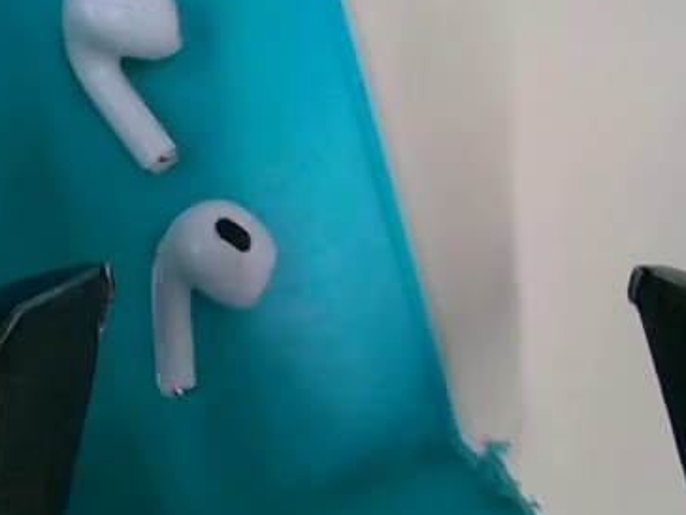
### how about the spot at [475, 365], is it farther than 10 centimetres from the camera
Write 1 for yes and 0 for no.
1

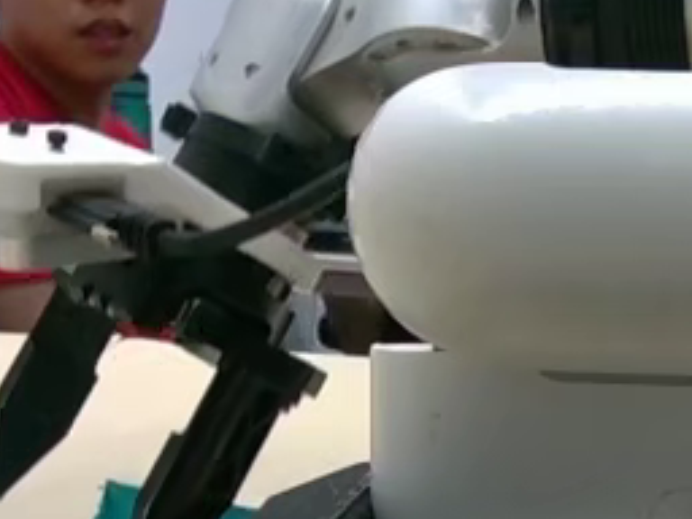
### how about the spot at [482, 268], is it farther than 5 centimetres from the camera
Write 1 for yes and 0 for no.
1

